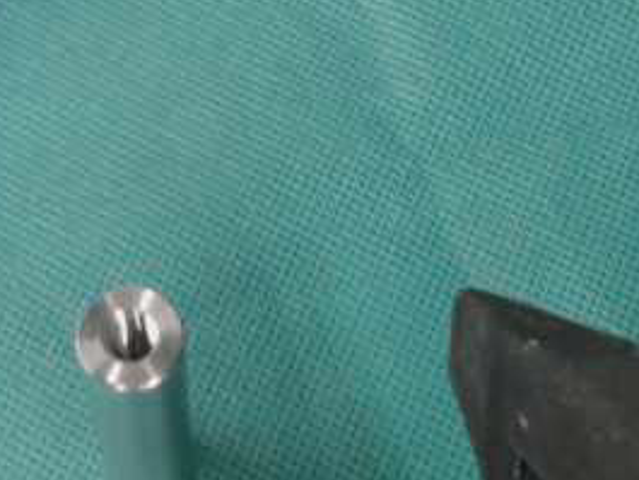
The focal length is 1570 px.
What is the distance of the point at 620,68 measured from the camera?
0.239m

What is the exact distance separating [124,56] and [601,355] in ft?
0.408

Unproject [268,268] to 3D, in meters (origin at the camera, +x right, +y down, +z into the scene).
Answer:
(-0.007, 0.004, 0.222)

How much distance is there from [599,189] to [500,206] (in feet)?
0.048

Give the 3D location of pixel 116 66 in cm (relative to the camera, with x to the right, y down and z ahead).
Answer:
(-3.0, -2.6, 23.5)

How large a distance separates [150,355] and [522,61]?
95 mm

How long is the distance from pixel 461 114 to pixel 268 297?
41 millimetres

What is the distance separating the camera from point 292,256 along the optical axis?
22.2 centimetres

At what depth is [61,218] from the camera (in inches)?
8.80

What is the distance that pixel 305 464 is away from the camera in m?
0.209

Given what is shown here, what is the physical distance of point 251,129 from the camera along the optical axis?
23.1 cm

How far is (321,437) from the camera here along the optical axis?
0.211m

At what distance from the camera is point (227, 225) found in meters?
0.224

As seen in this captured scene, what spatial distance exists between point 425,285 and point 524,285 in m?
0.014

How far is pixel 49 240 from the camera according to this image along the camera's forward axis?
0.222 metres

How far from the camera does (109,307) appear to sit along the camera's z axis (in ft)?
0.554

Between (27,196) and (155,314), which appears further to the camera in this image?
(27,196)

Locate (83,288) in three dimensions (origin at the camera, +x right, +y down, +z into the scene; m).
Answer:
(-0.033, 0.007, 0.219)

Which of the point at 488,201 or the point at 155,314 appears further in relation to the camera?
the point at 488,201

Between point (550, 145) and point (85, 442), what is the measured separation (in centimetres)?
8.0
